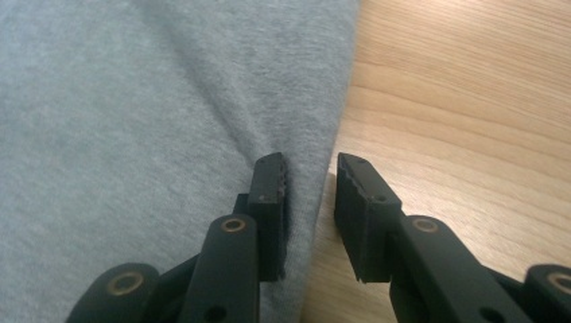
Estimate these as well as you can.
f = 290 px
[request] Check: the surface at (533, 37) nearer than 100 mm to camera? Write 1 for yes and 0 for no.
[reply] 0
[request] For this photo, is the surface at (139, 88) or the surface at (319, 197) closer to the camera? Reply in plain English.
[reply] That would be the surface at (319, 197).
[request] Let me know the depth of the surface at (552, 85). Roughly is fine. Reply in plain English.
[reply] Depth: 128 mm.
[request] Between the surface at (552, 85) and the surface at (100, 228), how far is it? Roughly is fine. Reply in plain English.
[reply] Approximately 189 mm.
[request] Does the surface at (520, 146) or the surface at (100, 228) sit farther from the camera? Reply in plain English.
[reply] The surface at (520, 146) is farther.
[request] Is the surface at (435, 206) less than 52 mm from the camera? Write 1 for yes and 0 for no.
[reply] 0
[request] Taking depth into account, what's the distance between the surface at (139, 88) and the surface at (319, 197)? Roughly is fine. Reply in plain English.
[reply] About 85 mm, straight-line.
